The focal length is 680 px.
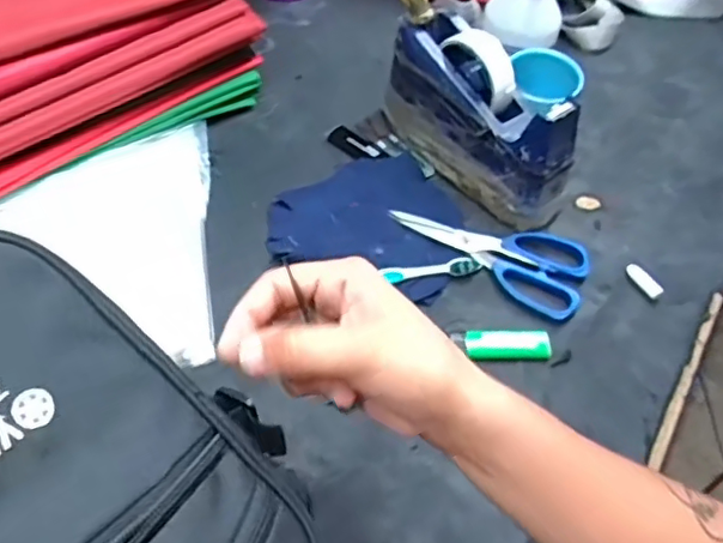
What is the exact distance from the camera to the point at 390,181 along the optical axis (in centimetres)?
64.6

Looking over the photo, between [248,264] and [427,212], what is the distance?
0.170m

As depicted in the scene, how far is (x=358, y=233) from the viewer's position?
59.5 cm

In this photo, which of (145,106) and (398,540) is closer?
(398,540)

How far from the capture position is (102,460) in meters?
0.257

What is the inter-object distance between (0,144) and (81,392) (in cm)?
37.9

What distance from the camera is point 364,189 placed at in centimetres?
63.6

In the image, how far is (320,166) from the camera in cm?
65.7

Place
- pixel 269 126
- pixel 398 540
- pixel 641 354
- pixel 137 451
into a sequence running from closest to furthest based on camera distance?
pixel 137 451
pixel 398 540
pixel 641 354
pixel 269 126

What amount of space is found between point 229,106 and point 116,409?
0.470 meters

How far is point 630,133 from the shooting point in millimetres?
720

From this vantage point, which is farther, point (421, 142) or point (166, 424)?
point (421, 142)

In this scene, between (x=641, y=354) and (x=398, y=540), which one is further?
(x=641, y=354)

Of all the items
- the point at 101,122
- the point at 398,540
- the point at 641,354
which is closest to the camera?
the point at 398,540

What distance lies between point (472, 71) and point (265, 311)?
0.372 meters

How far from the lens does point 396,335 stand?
30.1 cm

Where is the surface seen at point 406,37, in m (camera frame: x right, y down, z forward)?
(0.042, -0.215, 0.624)

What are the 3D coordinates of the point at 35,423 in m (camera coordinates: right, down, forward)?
(-0.118, 0.055, 0.250)

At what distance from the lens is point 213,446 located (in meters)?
0.285

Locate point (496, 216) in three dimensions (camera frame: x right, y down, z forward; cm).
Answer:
(12.5, -5.1, 63.0)

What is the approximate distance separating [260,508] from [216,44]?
48.6 cm

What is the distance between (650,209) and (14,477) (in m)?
0.597

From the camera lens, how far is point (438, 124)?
24.65 inches
